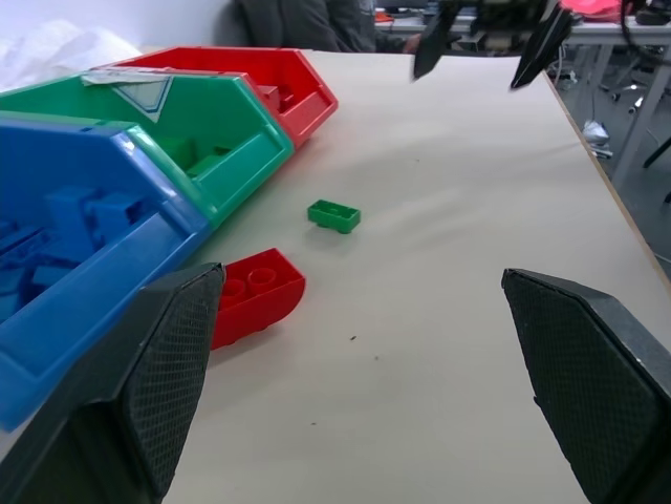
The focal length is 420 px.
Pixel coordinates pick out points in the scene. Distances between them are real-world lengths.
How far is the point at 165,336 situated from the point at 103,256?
12.3cm

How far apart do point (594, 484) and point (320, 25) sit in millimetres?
1148

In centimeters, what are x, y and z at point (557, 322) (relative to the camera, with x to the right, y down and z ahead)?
(4.3, 1.3, 7.9)

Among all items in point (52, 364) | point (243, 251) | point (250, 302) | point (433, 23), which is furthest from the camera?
point (433, 23)

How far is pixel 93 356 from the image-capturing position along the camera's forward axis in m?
0.06

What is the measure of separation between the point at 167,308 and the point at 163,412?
0.67 inches

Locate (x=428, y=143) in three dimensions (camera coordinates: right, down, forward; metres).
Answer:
(0.087, -0.104, 0.385)

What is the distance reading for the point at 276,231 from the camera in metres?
0.27

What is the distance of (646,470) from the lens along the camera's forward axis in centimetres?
5.9

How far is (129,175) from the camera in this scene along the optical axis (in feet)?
0.65

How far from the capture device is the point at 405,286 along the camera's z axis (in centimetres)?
21.9

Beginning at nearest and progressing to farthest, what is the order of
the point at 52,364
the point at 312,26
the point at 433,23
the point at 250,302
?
the point at 52,364
the point at 250,302
the point at 433,23
the point at 312,26

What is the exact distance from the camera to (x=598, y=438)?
67 mm

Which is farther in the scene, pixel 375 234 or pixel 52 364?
pixel 375 234

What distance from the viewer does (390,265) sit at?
235 millimetres

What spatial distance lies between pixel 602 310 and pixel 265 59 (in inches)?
15.44

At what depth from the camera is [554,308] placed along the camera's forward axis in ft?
0.26

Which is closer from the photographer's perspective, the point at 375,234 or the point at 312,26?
the point at 375,234

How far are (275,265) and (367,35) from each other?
1087 millimetres

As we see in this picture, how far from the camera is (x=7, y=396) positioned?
5.13 inches

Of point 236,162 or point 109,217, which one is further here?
point 236,162

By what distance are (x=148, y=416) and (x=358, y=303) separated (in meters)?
0.15

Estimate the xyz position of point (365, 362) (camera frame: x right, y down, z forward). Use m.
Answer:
(0.013, 0.047, 0.179)
